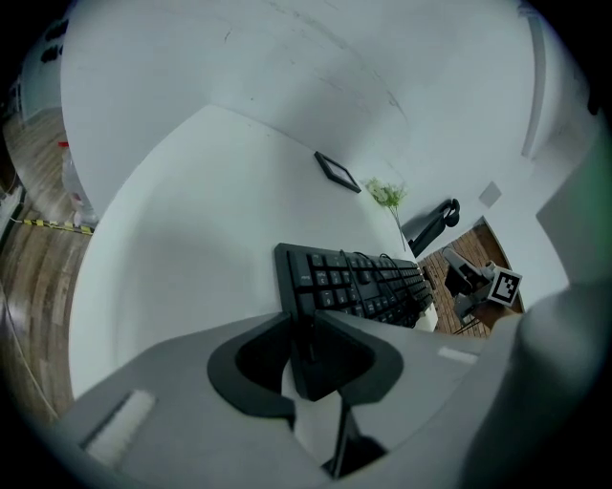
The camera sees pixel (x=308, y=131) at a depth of 0.361 metres.
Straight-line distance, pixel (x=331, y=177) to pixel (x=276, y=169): 0.170 metres.
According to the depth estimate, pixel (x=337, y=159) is 0.460 metres from the camera.
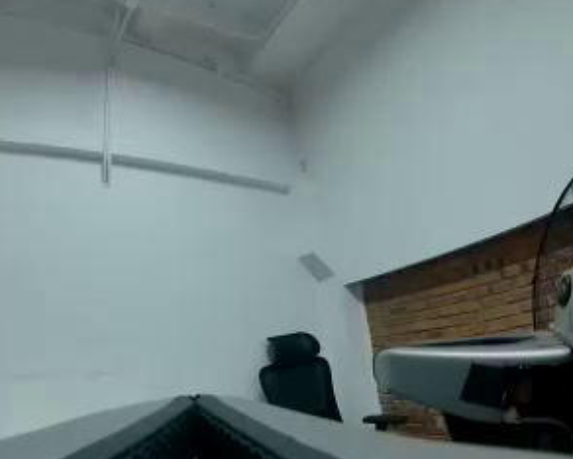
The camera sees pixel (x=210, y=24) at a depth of 1.813 metres.
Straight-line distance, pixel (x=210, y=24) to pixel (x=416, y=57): 1.352 metres.
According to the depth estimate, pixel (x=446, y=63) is 1.645 metres from the camera.
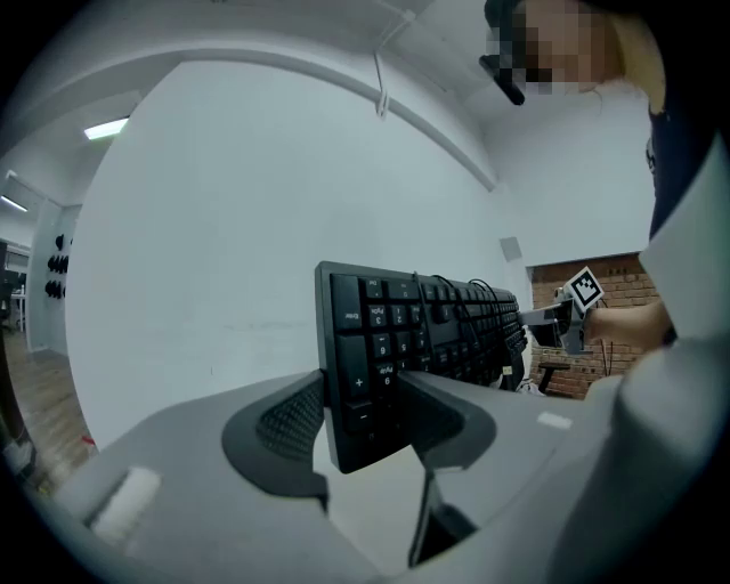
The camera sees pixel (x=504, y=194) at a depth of 1.248 metres.
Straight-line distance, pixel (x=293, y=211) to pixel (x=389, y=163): 0.482 metres.
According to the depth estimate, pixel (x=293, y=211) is 0.442 metres from the camera.
